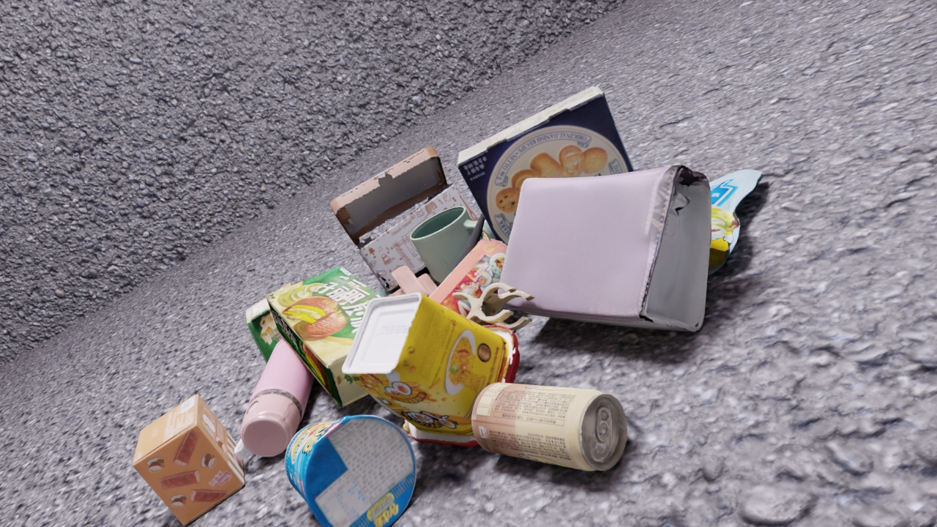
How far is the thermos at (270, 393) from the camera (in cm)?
84.0
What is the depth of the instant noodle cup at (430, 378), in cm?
60.0
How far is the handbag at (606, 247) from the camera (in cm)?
64.6
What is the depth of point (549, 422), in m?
0.493
